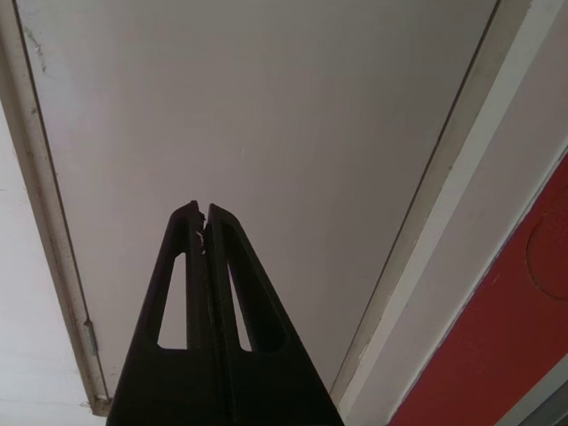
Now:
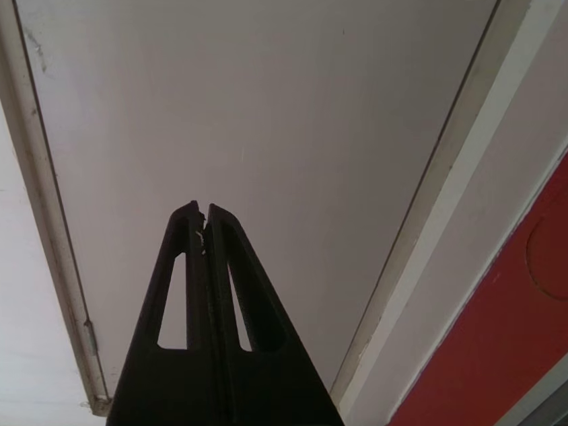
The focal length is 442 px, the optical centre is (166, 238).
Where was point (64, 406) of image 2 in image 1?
[64, 406]
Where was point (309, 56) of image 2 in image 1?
[309, 56]
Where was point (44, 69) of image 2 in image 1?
[44, 69]
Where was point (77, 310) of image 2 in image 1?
[77, 310]
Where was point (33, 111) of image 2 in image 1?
[33, 110]
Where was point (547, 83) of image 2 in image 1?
[547, 82]
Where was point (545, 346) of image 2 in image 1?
[545, 346]
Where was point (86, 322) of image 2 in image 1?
[86, 322]
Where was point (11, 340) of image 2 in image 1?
[11, 340]
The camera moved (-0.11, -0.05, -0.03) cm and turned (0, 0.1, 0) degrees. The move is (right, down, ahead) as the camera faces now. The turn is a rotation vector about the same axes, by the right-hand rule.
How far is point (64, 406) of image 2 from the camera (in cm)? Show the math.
Same point in image 1: (64, 406)
Lens distortion: small
Corrected for the turn = (64, 406) rotated by (0, -0.1, 0) degrees = (63, 406)
Disparity in x = 63 - 64 = -1 px, too small to triangulate
Depth ≈ 101.6 cm
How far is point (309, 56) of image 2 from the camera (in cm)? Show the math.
Same point in image 1: (309, 56)
Lens distortion: small
Corrected for the turn = (309, 56) rotated by (0, -0.1, 0) degrees = (308, 56)
Disparity in x = 308 - 309 = -1 px, too small to triangulate
Depth ≈ 49.2 cm
